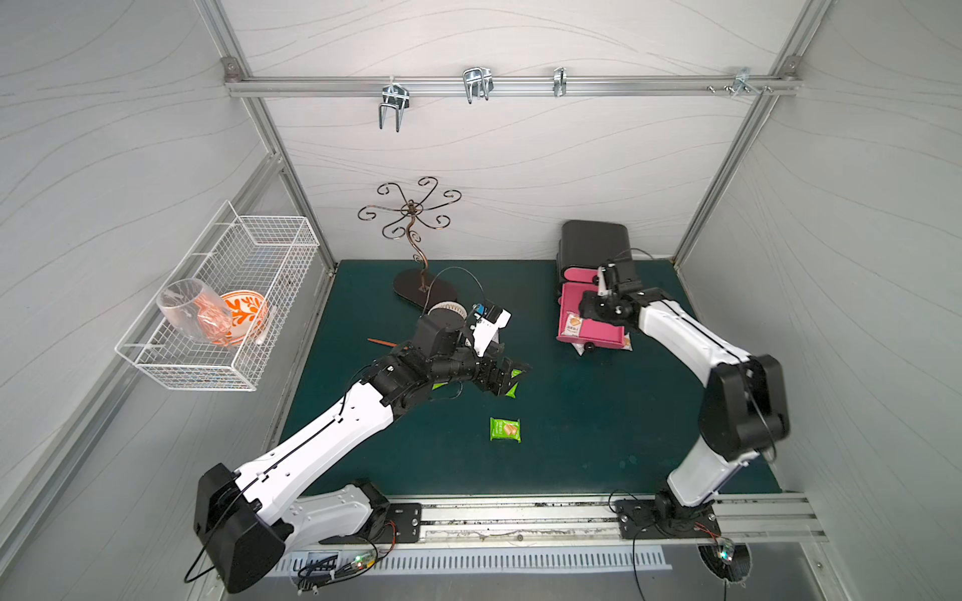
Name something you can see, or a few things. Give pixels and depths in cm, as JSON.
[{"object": "white vent grille", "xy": [654, 556], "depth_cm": 72.0}, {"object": "metal scroll jewelry stand", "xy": [422, 286], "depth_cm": 114.0}, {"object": "aluminium base rail", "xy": [521, 527], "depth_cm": 75.3}, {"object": "orange brush tool", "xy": [398, 346], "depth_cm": 57.7}]
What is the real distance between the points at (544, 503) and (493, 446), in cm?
16.0
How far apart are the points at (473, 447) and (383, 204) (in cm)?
63.7
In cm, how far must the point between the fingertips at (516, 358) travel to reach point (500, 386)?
10.2
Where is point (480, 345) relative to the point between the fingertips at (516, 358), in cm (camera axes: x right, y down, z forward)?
-6.7, -3.6, -7.6
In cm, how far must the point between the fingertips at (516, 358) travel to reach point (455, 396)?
13.9
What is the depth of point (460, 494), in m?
0.810
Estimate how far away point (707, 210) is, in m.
1.098
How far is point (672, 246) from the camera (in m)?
1.245
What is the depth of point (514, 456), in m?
0.851
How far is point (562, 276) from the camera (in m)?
1.022
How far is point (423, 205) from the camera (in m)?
0.926
